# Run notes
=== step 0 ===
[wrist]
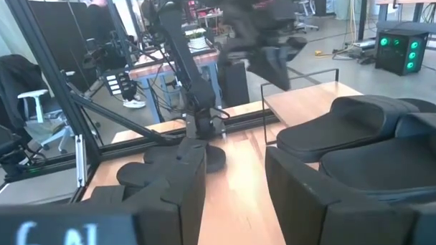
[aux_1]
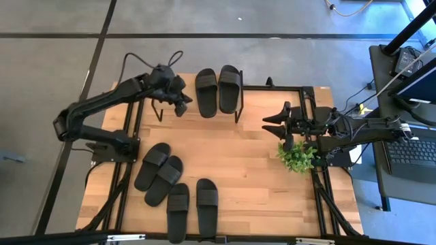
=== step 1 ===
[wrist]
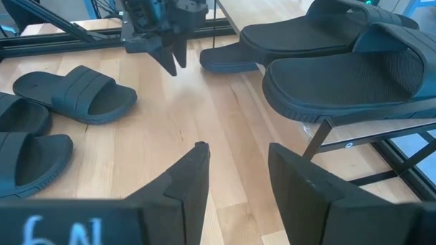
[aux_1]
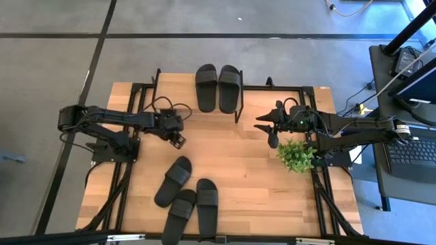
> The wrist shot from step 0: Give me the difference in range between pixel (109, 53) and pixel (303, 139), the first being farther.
around 1.60 m
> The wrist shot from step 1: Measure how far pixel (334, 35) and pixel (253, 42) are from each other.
around 0.11 m
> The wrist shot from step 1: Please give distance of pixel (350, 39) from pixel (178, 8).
around 0.26 m
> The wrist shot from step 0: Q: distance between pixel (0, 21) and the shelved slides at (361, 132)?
around 3.42 m
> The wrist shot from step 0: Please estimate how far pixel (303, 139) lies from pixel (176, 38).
around 0.46 m
